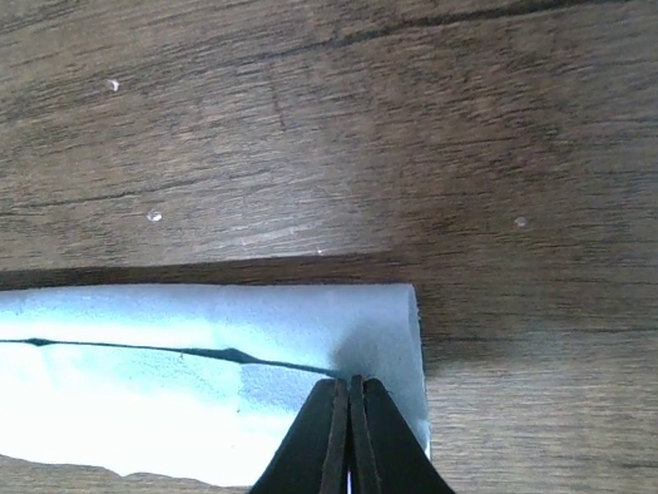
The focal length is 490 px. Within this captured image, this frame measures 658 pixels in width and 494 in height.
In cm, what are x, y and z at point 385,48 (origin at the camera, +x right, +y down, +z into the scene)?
(0.9, -3.2, 7.8)

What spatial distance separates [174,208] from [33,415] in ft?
0.282

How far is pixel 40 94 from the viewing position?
3.85 inches

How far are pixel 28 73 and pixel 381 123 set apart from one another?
71 millimetres

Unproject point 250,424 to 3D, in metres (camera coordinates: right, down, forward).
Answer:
(-0.018, 0.042, 0.116)

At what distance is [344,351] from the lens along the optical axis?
0.313ft

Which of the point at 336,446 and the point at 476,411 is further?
the point at 476,411

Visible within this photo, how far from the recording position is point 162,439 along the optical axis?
0.433 feet

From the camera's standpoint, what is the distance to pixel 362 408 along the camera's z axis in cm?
8.2

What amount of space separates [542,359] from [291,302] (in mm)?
52

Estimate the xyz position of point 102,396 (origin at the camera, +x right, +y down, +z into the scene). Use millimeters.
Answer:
(-58, 38, 126)

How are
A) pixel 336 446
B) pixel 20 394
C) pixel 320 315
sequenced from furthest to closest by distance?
pixel 20 394
pixel 320 315
pixel 336 446

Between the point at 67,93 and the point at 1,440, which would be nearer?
the point at 67,93

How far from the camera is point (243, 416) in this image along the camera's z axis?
11.5 cm

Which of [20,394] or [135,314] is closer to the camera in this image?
[135,314]

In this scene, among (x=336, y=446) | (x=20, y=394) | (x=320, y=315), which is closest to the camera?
(x=336, y=446)

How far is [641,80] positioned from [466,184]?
0.030m

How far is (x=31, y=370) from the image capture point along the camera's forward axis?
0.128 m

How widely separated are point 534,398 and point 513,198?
0.150ft

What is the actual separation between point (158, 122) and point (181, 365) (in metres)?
0.054

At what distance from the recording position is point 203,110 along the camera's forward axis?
9.1cm

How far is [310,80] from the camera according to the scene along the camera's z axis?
0.274 ft

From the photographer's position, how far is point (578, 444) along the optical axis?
106mm
